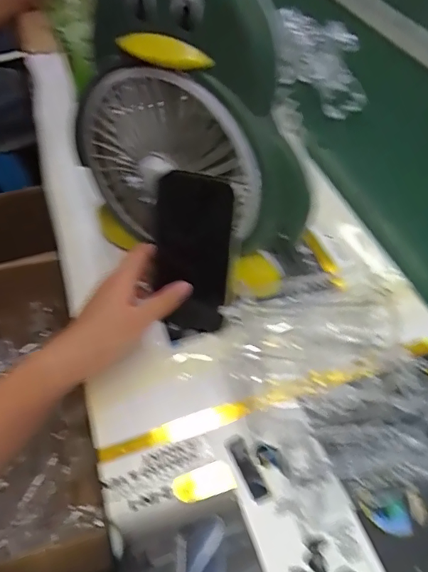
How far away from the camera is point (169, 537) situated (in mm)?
358

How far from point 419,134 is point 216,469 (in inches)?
27.00

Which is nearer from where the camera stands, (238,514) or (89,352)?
(238,514)

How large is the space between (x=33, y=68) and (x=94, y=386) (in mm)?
742

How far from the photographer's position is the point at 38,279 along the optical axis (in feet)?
2.473

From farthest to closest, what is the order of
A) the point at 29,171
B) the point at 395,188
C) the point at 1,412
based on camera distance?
1. the point at 29,171
2. the point at 395,188
3. the point at 1,412

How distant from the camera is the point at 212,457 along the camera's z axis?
0.397 meters

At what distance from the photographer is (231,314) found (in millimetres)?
384

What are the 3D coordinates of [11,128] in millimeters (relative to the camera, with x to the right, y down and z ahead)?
(-484, -377, 1148)

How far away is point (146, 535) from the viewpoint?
0.361 m

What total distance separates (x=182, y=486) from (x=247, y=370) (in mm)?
111

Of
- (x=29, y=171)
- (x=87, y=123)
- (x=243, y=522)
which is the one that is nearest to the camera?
(x=243, y=522)

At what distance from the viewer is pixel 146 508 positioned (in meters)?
0.373

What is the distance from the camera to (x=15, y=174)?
4.242 ft

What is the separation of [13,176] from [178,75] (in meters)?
1.074

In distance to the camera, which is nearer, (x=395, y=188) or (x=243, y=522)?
(x=243, y=522)

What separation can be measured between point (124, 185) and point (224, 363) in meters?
0.196

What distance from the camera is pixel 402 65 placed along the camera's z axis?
0.756 m

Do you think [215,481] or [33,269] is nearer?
[215,481]

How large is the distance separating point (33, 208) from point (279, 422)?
1.033 meters

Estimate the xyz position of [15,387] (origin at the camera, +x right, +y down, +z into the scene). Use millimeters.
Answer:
(-162, 83, 399)

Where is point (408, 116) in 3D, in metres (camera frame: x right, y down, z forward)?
(0.325, -0.284, 0.803)

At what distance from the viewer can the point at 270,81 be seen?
369mm
